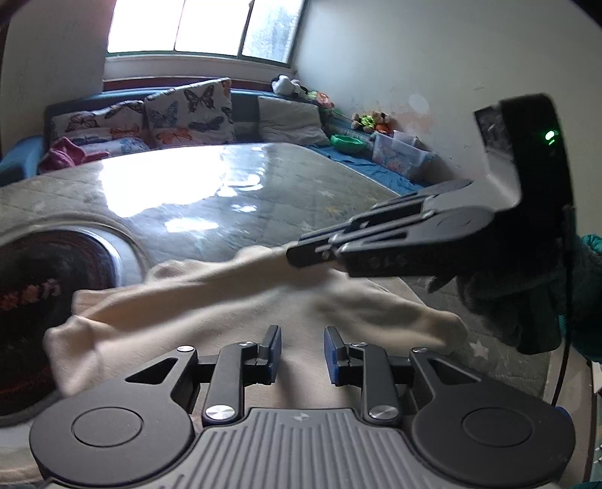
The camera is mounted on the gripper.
> Which is the closer of the two, pixel [506, 304] or pixel [114, 248]?
Pixel [506, 304]
> I'm trying to figure out if pixel [155, 98] or pixel [443, 220] is closer to the camera. Which?
Pixel [443, 220]
> 260 mm: is pixel [351, 184] farther than that from the camera?
Yes
> What distance separates pixel [264, 305] from pixel [443, 220] (millimetres)?
Approx. 125 mm
> Tell me if pixel [264, 305] is nearer to the camera than 300 mm.
Yes
> Distance of pixel [104, 242] from the lens (millimetres)?
Approx. 236 mm
> Can you estimate how far pixel [114, 248] is from pixel [506, 304] (millimetres)?
Approx. 326 mm
